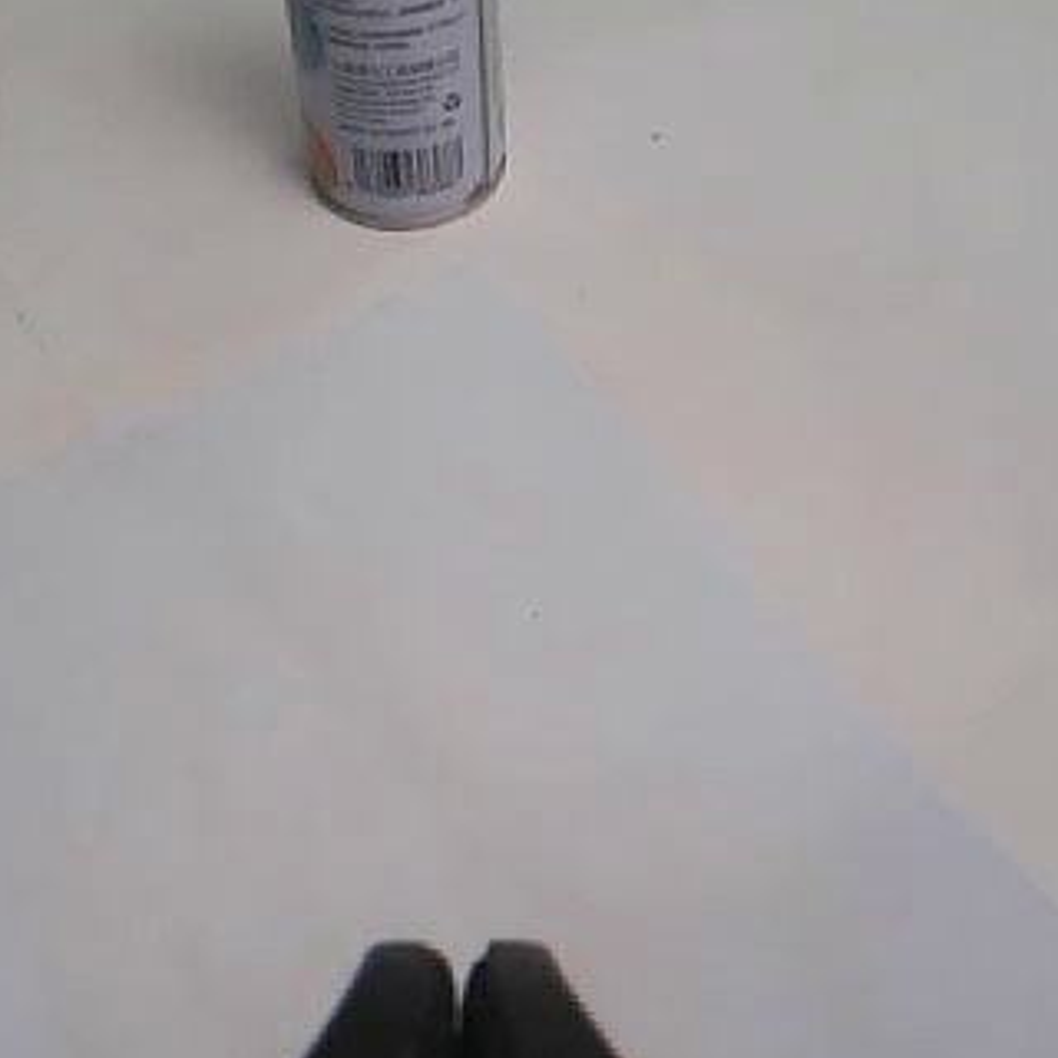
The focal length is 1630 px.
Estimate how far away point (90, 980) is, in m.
0.343
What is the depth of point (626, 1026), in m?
0.329
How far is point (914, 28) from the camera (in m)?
0.512
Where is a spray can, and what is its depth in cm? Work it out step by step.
Pixel: (395, 44)
Edge pixels: (303, 98), (502, 89)
Size in pixels = sqrt((502 - 303)**2 + (98 - 89)**2) = 199 px
Real size ~ 5.5 cm
Depth = focal length * real size / size in pixels = 1630 * 5.5 / 199 = 45.1 cm
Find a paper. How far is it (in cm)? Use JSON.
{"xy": [365, 649], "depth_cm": 38.7}
